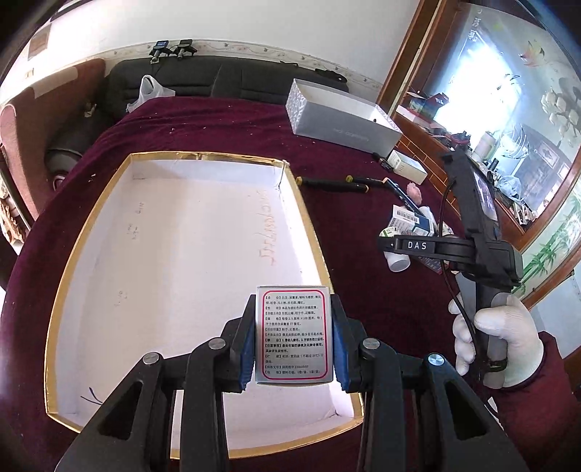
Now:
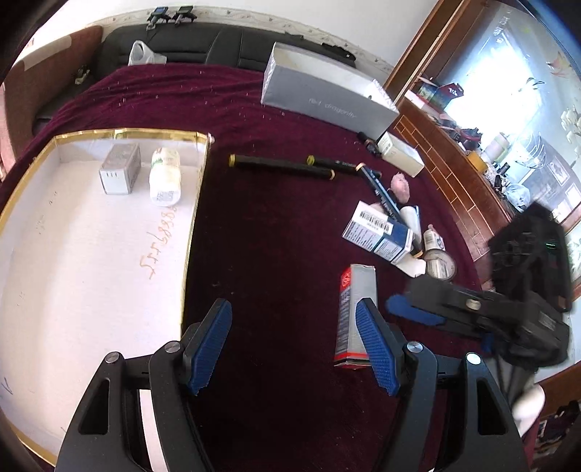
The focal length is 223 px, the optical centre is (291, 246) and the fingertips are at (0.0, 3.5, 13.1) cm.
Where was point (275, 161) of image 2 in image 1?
[325, 181]
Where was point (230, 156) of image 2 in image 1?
[297, 177]
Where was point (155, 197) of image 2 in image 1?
[252, 207]
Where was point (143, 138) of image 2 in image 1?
[226, 160]
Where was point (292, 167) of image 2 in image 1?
[339, 184]
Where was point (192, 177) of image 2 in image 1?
[273, 193]
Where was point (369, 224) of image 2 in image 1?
[404, 218]
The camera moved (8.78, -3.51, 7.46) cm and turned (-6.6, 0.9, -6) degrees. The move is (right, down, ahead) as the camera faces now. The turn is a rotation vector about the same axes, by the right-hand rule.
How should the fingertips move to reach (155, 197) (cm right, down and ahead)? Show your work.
In image 1: (252, 207)
Lens distortion: too large to triangulate
Estimated depth ≈ 17.7 cm
Right of the camera ≈ -12.7 cm
Down from the camera ≈ -4.6 cm
From the fingertips = (right, down, depth) - fingertips = (-12.7, -4.6, 17.7) - (0.0, 3.5, 13.1) = (-12.7, -8.1, 4.6) cm
Between the fingers? no
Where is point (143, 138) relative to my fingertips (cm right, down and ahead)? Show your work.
In image 1: (226, 160)
Lens distortion: too large to triangulate
Estimated depth ≈ 18.4 cm
Right of the camera ≈ -16.4 cm
Down from the camera ≈ -11.9 cm
From the fingertips = (right, down, depth) - fingertips = (-16.4, -11.9, 18.4) - (0.0, 3.5, 13.1) = (-16.4, -15.4, 5.3) cm
Between the fingers? no
